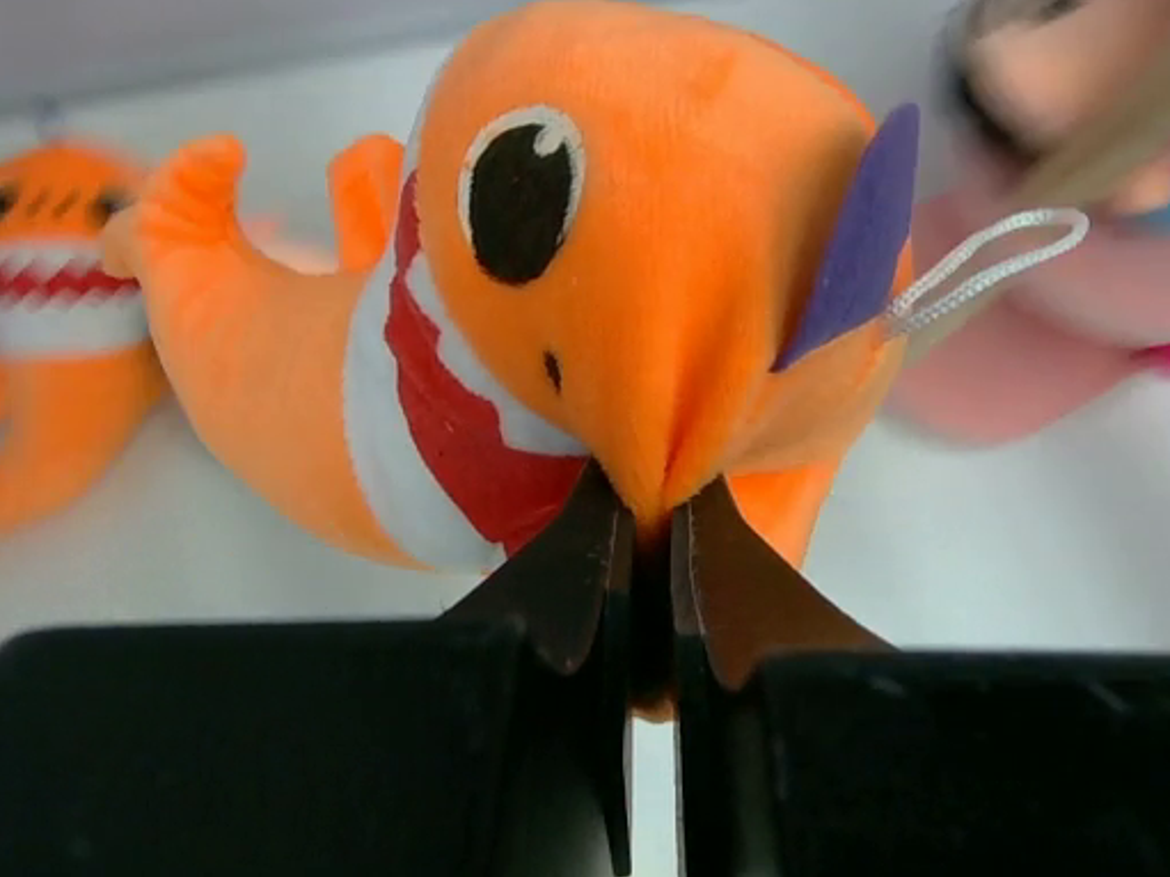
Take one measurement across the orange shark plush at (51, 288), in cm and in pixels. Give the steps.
Physical span ≈ 19.9 cm
Edges: (26, 521), (68, 143)
Span in the image = √((68 - 26)² + (521 - 143)²) = 380 px
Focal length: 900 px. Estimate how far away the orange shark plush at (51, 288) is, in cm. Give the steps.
Depth = focal length × physical span / span in the image = 900 × 19.9 / 380 = 47.1 cm
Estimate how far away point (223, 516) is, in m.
0.500
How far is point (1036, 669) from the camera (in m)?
0.033
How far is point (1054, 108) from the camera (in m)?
0.380
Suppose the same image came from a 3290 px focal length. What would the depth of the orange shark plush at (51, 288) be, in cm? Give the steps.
Depth = focal length × physical span / span in the image = 3290 × 19.9 / 380 = 172.3 cm
